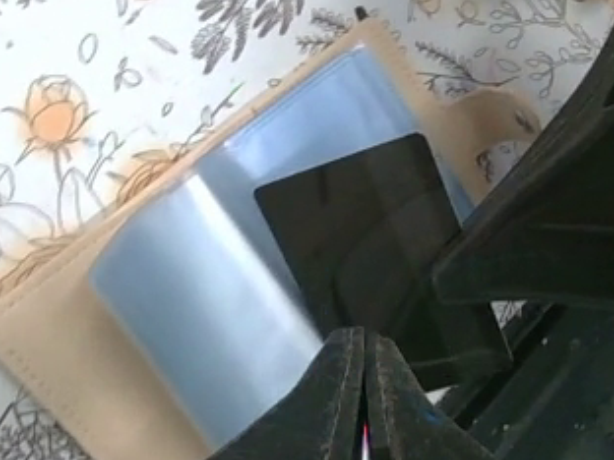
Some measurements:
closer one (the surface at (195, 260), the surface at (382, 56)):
The surface at (195, 260).
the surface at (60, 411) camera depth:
220 mm.
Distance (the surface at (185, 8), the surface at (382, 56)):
69 mm.
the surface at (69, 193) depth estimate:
224 mm.
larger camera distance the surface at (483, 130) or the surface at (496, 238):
The surface at (483, 130).
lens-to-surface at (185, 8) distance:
240 mm.
